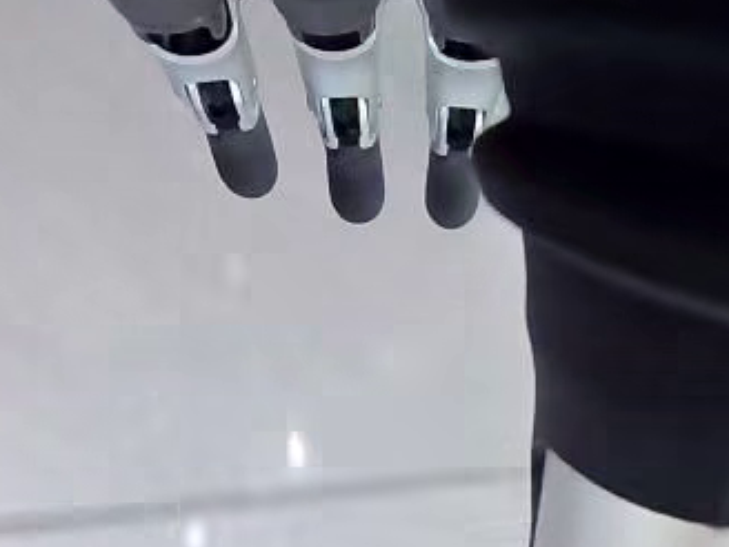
Estimate the camera's range to the spot at (x=561, y=294).
=> 7.3 cm
Tell me if the spot at (x=683, y=52) is nearer to the camera than 2.2 cm. Write 1 for yes and 0 for no.
=> 0
Is the spot at (x=243, y=158) or the spot at (x=603, y=459) the nearer one?
=> the spot at (x=603, y=459)
Tell me which of the spot at (x=463, y=187) and the spot at (x=707, y=461) sits nearer to the lens.
=> the spot at (x=707, y=461)
From the spot at (x=707, y=461), how far is the spot at (x=683, y=52)?
=> 4.3 cm
